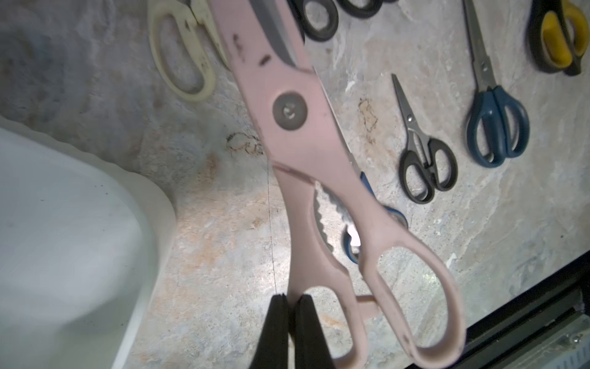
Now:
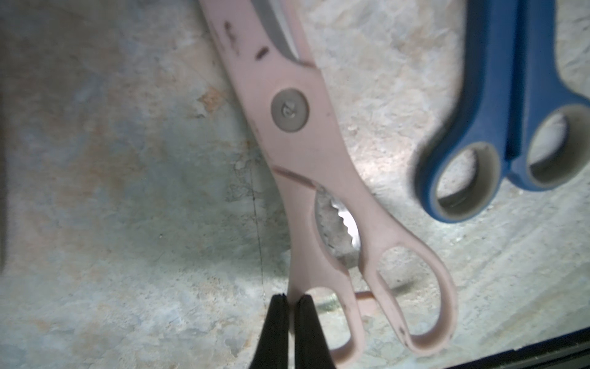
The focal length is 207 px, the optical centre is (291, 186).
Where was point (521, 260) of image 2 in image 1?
[412, 282]
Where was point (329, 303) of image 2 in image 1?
hidden
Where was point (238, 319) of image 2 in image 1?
hidden
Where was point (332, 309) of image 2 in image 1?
hidden
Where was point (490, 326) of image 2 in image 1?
[415, 329]
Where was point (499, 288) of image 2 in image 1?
[408, 300]
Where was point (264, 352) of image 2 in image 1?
on the gripper
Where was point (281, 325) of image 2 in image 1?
on the gripper
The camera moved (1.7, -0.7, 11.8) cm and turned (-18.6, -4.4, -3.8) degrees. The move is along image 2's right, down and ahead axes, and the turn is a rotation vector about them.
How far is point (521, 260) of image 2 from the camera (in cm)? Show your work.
Match in image 1: (412, 282)
Lens distortion: small, but non-square pixels can throw off triangulation
Depth by eye ≈ 11.2 cm
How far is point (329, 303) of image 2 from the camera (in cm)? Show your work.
Match in image 1: hidden, so can't triangulate
Depth by eye ≈ 12.3 cm
